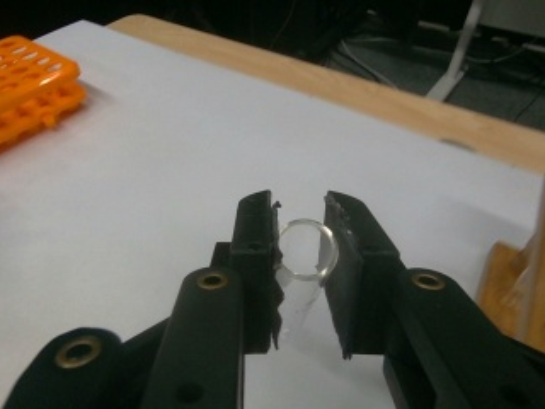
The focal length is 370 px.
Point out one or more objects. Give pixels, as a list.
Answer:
- clear glass test tube (304, 256)

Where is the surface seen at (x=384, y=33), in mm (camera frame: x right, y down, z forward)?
(563, -868, 1886)

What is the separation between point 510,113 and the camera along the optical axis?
1.429 metres

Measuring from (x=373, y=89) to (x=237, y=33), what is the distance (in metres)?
1.247

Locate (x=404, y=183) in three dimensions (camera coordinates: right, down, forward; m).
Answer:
(0.109, -0.018, 0.309)

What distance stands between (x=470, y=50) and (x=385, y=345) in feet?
6.607

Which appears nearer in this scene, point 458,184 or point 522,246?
point 522,246

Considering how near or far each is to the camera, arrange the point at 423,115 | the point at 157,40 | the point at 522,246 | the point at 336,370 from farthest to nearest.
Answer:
the point at 157,40 → the point at 423,115 → the point at 522,246 → the point at 336,370

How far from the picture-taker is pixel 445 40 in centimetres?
183.2

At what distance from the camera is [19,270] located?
0.832 feet

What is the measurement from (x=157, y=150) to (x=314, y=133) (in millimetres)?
148

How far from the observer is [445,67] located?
5.436ft

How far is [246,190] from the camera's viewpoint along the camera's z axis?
306 millimetres

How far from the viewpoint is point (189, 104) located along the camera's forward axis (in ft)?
1.282

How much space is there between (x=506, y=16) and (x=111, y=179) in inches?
62.11

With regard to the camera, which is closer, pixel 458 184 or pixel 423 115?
pixel 458 184

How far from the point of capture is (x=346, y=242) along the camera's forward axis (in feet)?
0.276

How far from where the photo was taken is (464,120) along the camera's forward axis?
15.76 inches
